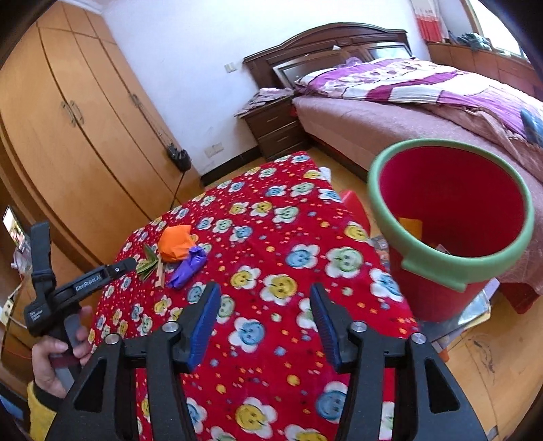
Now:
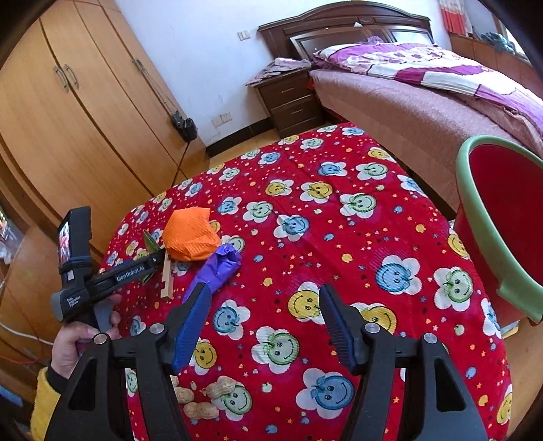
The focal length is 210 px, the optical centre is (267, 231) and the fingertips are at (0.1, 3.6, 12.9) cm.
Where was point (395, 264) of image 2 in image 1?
[301, 249]
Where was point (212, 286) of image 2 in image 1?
[187, 273]
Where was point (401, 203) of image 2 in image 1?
[316, 209]
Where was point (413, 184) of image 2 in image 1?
[331, 194]
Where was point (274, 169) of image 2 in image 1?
[237, 195]
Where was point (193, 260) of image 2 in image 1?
[178, 260]
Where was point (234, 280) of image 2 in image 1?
[202, 270]
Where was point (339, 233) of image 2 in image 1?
[270, 234]
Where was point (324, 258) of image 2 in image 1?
[257, 250]
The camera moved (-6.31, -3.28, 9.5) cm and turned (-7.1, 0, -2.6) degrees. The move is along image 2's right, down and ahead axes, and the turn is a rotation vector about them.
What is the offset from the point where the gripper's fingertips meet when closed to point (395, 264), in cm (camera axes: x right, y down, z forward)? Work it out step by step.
In image 1: (301, 249)
Lens distortion: too large to triangulate
Depth by eye ≈ 14.3 cm
Right of the camera ≈ 10.1 cm
Down from the camera ≈ 2.6 cm
From the fingertips = (right, down, depth) - fingertips = (10.1, 2.6, 14.3) - (0.1, 3.6, 12.9) = (10.0, -1.0, 1.4) cm
Would the fingertips close on that exact spot? no
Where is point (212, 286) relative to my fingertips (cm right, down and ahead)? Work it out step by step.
In image 1: (187, 273)
Lens distortion: small
Without the rotation = (187, 273) rotated by (7.1, 0, 2.6) degrees = (187, 243)
Shift in y = 243 - 286 = -43 px
Pixels from centre = 243 - 231 = 12 px
Depth = (focal length · move down - pixels from centre · move ahead) / shift = (210 · (-3.28) - 12 · 9.5) / (-43) = (-688.8 - 114) / (-43) = -802.8 / (-43) = 18.7 cm
Right of the camera ≈ -5.1 cm
Down from the camera ≈ 5.1 cm
From the fingertips = (right, down, depth) - fingertips = (-5.1, 5.1, 18.7) - (0.1, 3.6, 12.9) = (-5.2, 1.5, 5.8) cm
Would the fingertips close on that exact spot? no
